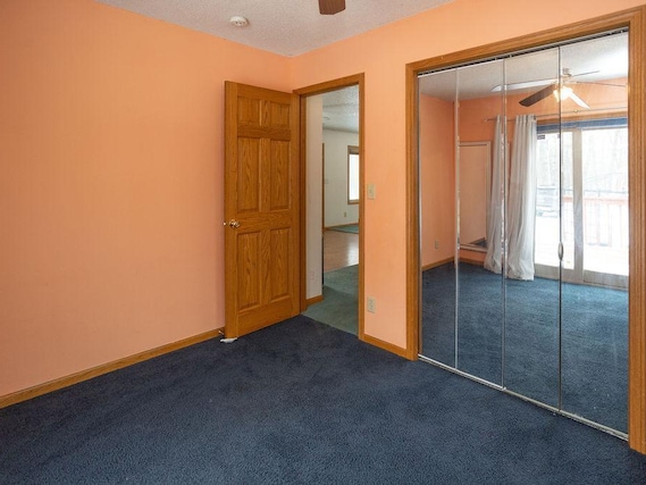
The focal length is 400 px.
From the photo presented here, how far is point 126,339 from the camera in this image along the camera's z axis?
2.95 meters

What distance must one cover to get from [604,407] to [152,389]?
8.81 ft

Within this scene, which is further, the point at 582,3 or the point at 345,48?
the point at 345,48

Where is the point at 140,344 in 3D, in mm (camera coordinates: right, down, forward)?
(-1364, 764, 3020)

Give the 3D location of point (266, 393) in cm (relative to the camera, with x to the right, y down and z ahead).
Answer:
(-36, 95, 251)

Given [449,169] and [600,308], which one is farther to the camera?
[449,169]

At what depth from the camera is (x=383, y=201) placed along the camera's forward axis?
3.07 meters

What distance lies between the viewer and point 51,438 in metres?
2.12

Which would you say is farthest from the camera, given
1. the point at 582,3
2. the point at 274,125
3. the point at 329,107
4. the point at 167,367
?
the point at 329,107

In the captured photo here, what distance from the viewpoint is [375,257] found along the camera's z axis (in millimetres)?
3167

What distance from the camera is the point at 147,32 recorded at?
9.48 feet

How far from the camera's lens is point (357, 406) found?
2350 mm

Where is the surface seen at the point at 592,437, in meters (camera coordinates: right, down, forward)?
(1.40, 1.01, 2.02)

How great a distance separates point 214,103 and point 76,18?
3.34ft

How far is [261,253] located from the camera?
3536 millimetres

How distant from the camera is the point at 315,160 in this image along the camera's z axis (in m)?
4.13

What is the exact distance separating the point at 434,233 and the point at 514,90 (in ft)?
3.49

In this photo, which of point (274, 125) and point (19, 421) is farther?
point (274, 125)

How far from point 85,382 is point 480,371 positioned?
266 cm

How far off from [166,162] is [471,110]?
2.23 meters

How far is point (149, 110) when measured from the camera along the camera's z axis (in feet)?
9.65

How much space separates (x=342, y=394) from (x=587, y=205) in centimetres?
179

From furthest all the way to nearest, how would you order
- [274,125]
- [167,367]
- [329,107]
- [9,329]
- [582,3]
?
1. [329,107]
2. [274,125]
3. [167,367]
4. [9,329]
5. [582,3]
